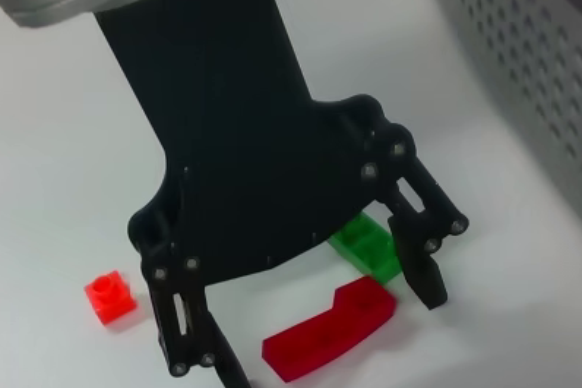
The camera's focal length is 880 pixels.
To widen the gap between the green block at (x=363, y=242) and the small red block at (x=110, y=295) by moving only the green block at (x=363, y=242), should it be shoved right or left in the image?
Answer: Right
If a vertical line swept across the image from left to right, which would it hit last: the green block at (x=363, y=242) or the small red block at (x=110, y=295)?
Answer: The green block
